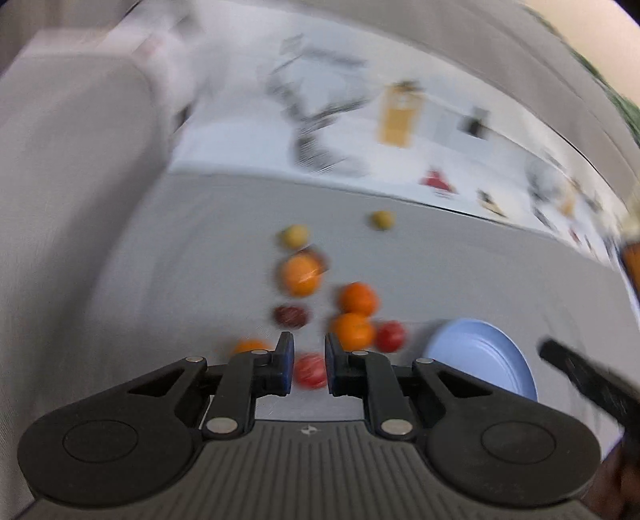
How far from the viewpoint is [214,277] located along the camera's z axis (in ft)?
0.92

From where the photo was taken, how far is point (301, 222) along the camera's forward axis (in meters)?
0.35

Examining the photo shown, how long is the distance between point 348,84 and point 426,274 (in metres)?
0.33

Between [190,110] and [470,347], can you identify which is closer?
[470,347]

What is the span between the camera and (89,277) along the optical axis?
19.7 cm

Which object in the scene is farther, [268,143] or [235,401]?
[268,143]

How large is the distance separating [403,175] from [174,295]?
412 mm

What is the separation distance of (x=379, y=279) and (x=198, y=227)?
214mm

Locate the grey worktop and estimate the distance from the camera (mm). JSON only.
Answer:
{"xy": [180, 260], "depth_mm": 278}

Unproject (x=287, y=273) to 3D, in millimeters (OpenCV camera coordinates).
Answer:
(-24, 6, 281)

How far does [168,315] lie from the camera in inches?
9.57

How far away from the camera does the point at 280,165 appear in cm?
40.2

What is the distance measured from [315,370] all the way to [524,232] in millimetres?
576

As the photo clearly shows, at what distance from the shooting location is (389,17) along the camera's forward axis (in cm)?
34.4

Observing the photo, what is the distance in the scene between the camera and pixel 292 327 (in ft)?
0.90

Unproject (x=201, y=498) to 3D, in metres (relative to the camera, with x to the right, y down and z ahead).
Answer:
(-0.019, 0.041, 0.038)

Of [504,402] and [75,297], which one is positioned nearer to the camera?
[504,402]

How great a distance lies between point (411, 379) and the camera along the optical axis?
0.293ft
